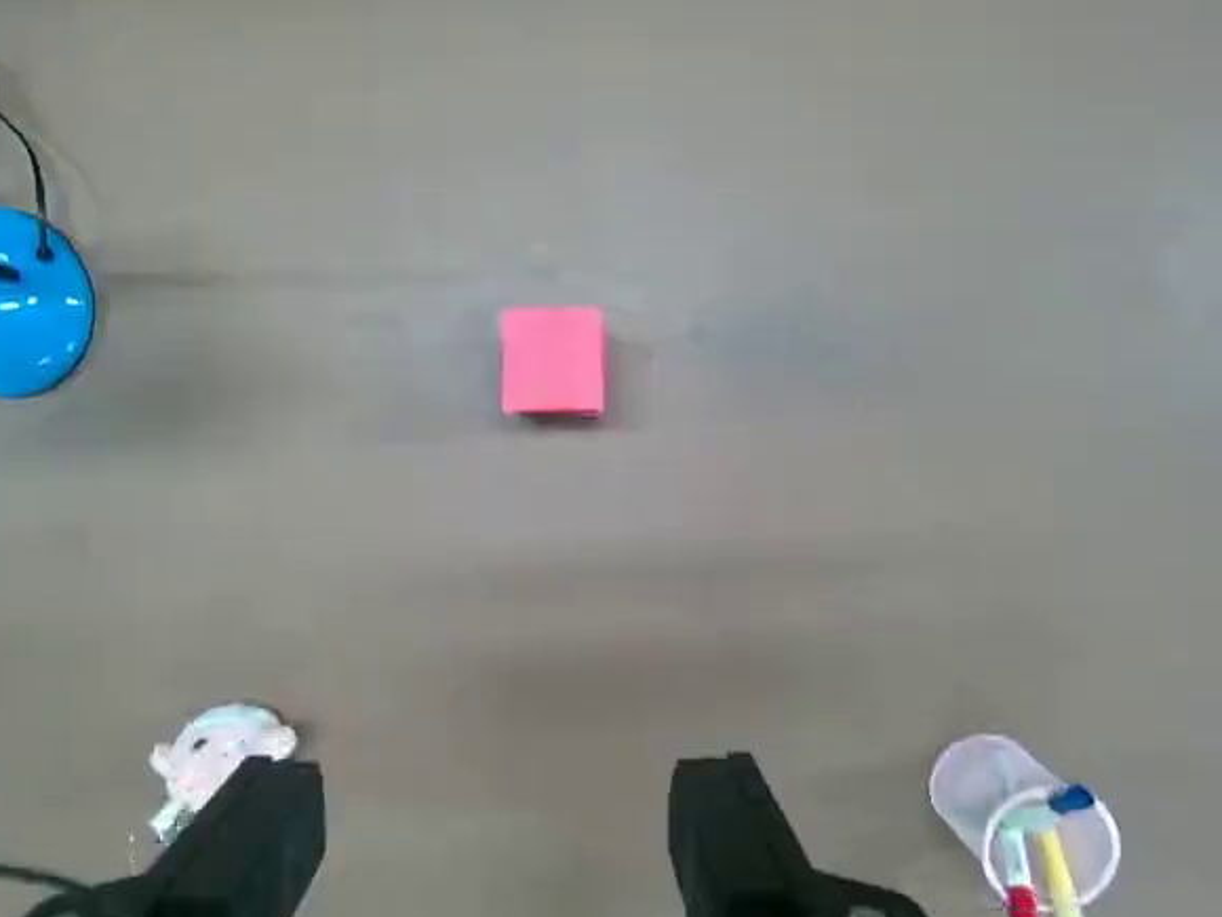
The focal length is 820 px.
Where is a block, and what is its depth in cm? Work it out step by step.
Pixel: (550, 342)
Edges: (552, 308), (552, 414)
Apparent size = 414 - 308 = 106 px
Actual size ≈ 6.2 cm
Depth = focal length · actual size / apparent size = 820 · 6.2 / 106 = 48.0 cm
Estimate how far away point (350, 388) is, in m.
0.611
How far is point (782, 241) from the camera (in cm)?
58.6
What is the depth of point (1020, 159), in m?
0.573
